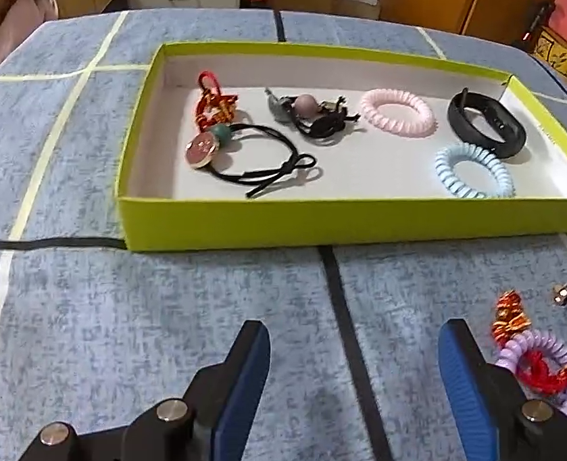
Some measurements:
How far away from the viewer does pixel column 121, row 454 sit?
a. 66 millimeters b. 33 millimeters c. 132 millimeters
a. 66 millimeters
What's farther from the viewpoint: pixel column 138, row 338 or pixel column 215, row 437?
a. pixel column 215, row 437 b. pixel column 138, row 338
b. pixel column 138, row 338
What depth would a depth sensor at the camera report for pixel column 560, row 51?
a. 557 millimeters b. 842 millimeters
b. 842 millimeters
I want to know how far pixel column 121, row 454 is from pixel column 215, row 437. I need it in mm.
19 millimeters
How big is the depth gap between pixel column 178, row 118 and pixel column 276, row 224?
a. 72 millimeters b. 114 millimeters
a. 72 millimeters
